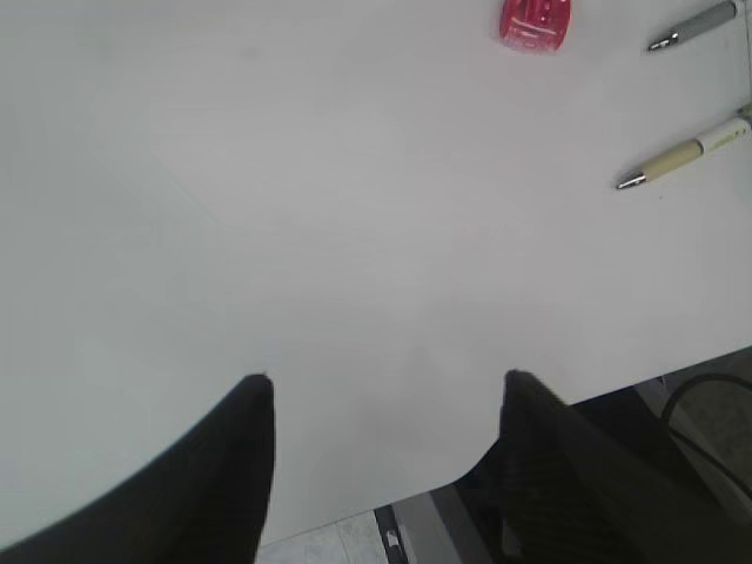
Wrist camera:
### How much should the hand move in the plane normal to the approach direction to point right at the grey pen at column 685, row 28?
18.0 cm right; 7.8 cm up

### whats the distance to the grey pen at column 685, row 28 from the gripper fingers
33.7 cm

